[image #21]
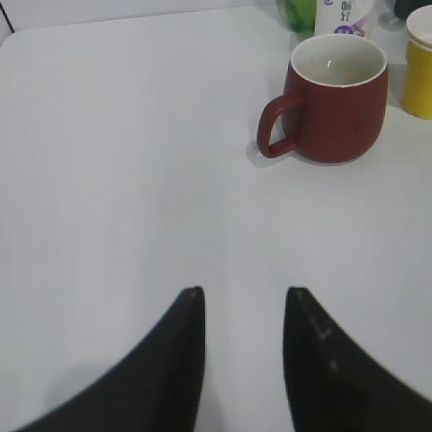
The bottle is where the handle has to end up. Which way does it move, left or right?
right

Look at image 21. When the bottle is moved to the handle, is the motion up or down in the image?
down

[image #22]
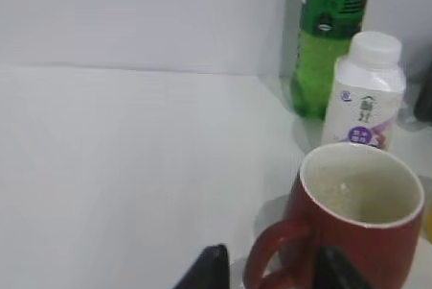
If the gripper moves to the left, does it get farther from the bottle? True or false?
true

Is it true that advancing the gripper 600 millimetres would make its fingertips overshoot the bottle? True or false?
true

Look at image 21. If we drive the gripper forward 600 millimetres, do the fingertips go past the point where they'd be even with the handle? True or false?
true

